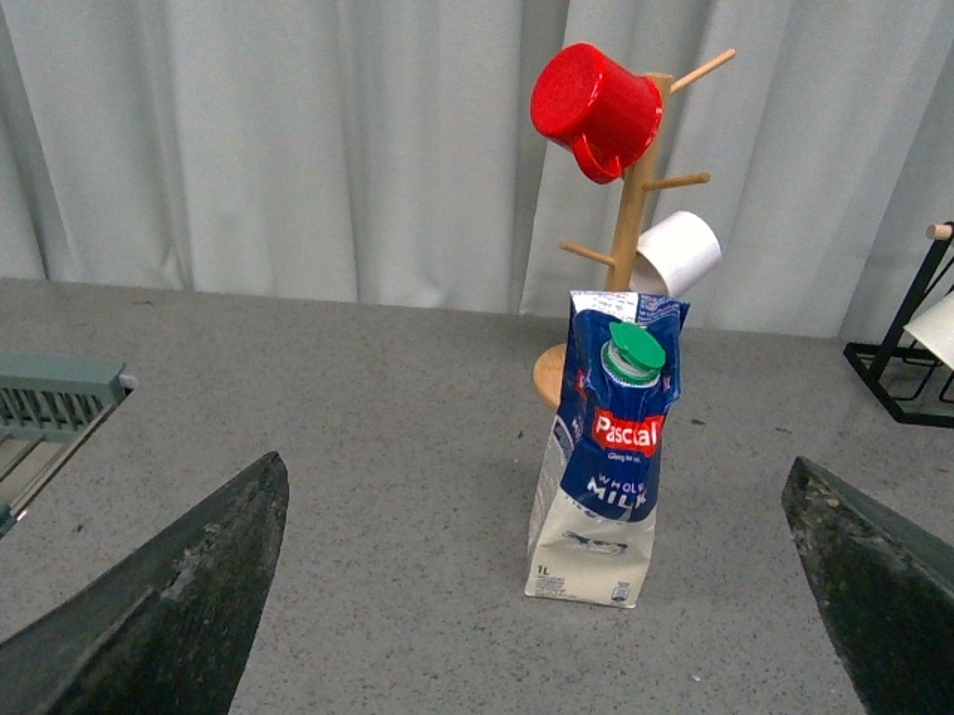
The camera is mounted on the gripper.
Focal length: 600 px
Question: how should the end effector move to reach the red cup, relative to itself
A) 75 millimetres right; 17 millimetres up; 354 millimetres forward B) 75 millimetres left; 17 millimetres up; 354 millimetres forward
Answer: A

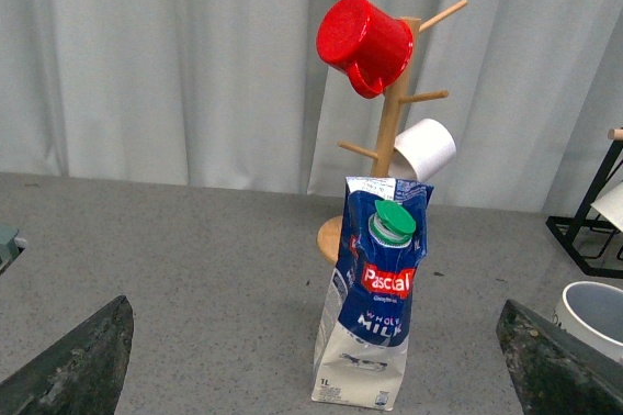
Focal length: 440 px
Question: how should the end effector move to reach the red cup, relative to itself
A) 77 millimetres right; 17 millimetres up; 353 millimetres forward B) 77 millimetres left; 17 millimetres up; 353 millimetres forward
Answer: A

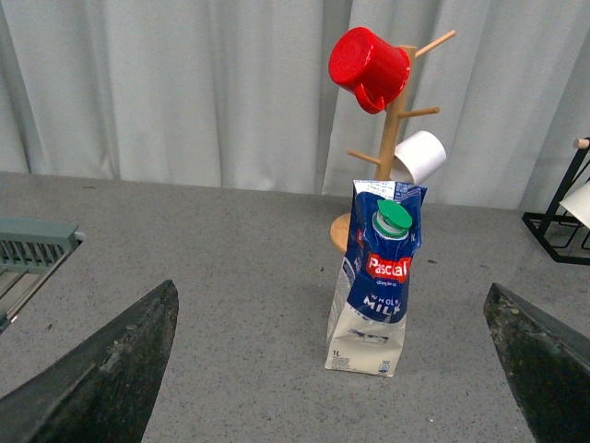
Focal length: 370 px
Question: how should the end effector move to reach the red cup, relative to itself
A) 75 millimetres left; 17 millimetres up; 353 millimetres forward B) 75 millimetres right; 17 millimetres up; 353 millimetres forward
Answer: B

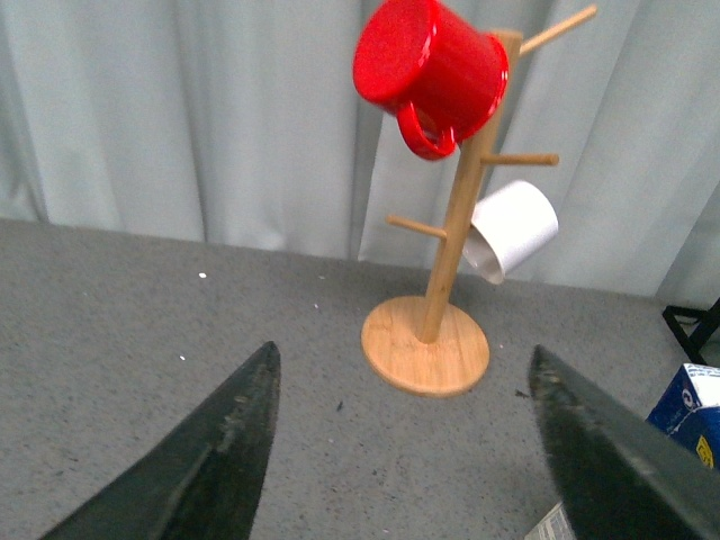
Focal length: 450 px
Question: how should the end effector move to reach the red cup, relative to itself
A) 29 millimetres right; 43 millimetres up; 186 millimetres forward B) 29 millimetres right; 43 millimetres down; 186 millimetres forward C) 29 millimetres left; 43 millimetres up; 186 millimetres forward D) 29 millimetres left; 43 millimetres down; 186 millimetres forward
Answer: A

